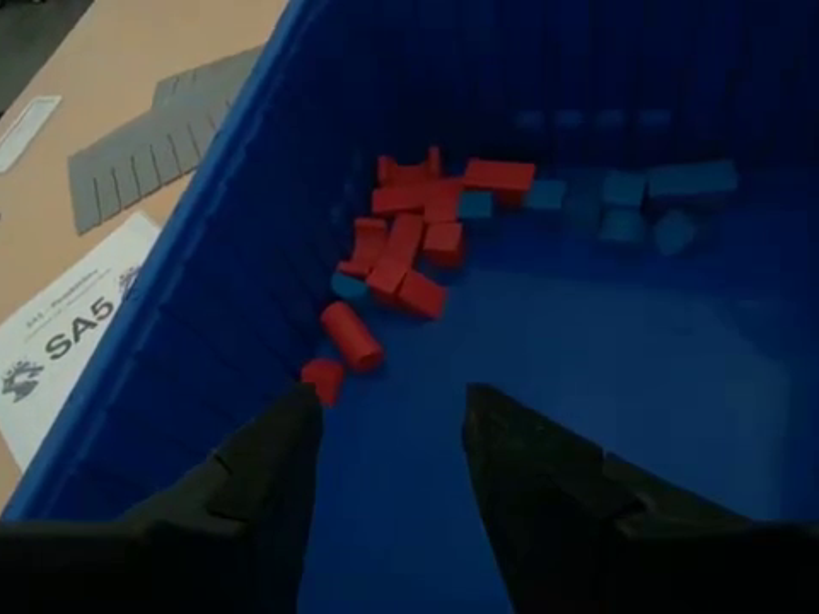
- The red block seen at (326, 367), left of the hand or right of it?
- I'm going with left.
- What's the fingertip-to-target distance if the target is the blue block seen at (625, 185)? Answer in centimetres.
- Around 41.9 centimetres to the blue block seen at (625, 185).
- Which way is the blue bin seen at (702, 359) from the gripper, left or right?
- Should be right.
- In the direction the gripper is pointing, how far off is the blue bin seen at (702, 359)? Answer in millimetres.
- 261 millimetres from the fingertips.
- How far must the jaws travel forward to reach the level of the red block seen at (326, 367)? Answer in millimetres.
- 334 millimetres from the fingertips.
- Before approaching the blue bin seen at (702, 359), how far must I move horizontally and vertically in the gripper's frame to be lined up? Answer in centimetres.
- To center the blue bin seen at (702, 359) on the tool axis, the gripper moves 24.3 centimetres to the right and 11.0 centimetres down.
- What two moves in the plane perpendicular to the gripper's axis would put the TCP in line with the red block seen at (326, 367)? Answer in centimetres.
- Aligning the claw with the red block seen at (326, 367) in the tool frame takes 2.9 centimetres to the left and 15.2 centimetres down.
